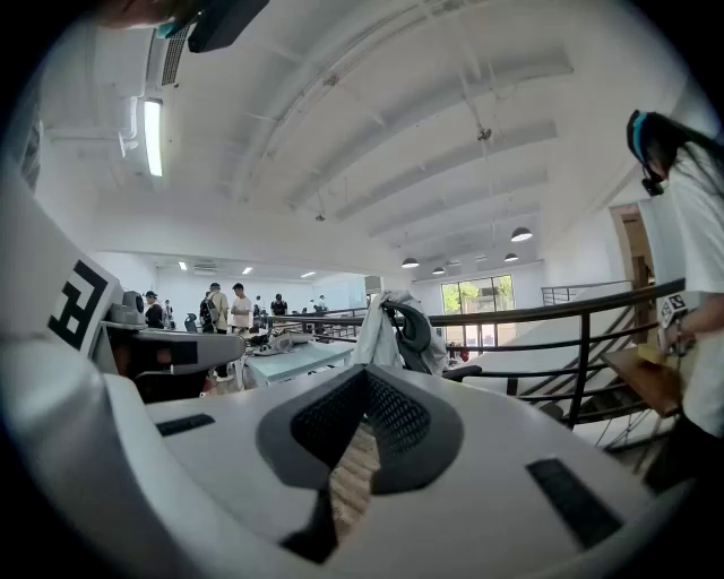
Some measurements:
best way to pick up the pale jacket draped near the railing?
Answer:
Pinch a fold of the fabric near the top and lift slowly so it doesn't snag on anything.
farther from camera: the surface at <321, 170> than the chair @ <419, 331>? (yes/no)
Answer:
yes
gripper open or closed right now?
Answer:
Open, with a gap between the fingers
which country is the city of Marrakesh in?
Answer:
Morocco
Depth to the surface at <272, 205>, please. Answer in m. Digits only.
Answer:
4.30
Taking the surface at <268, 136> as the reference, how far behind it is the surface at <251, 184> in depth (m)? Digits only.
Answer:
1.03
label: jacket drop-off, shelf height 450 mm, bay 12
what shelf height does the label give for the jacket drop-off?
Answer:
The label gives a shelf height of 450 mm.
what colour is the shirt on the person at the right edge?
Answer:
The shirt is white.
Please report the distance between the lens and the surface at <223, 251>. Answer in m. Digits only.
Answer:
3.75
